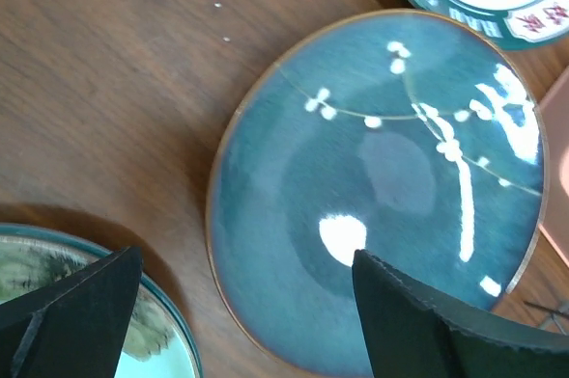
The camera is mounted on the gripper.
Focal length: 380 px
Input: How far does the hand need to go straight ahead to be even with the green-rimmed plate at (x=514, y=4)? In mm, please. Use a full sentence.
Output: The approach-axis offset between the TCP and the green-rimmed plate at (x=514, y=4) is 156mm.
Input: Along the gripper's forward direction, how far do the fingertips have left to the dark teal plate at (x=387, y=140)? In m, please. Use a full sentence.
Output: Projected onto the approach axis, the distance from the fingertips to the dark teal plate at (x=387, y=140) comes to 0.093m.
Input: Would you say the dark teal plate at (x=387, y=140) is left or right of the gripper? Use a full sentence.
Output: The dark teal plate at (x=387, y=140) is positioned to the gripper's right.
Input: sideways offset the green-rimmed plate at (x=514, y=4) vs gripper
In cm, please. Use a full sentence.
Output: The left/right displacement of the green-rimmed plate at (x=514, y=4) relative to the tool tip is 16.0cm to the right.
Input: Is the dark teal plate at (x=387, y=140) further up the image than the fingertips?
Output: Yes.
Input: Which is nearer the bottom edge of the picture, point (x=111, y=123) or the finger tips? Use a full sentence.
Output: The finger tips are nearer the bottom of the picture than point (x=111, y=123).
